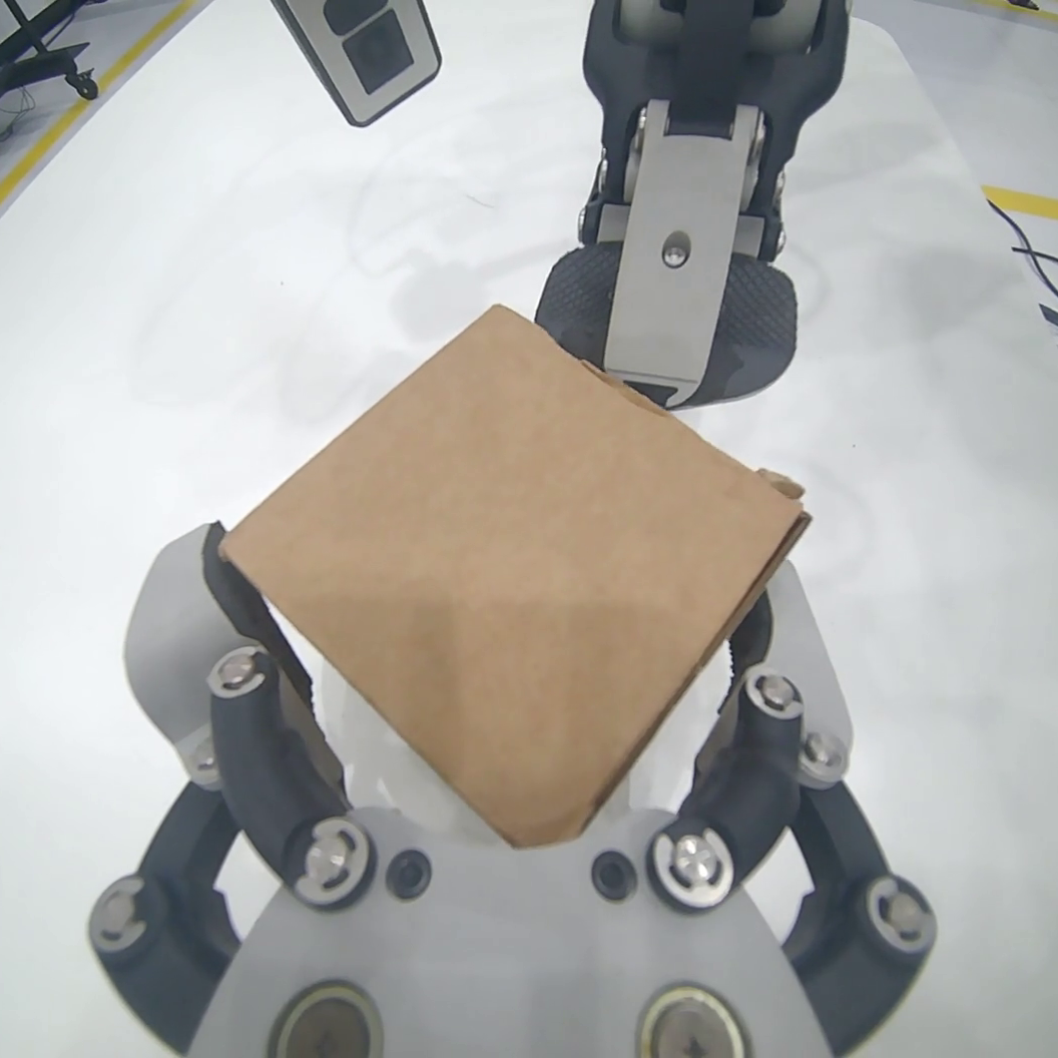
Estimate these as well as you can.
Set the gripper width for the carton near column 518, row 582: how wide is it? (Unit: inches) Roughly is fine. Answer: It measures about 3in.
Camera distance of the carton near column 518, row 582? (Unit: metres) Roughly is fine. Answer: Roughly 0.08m from the viewpoint.
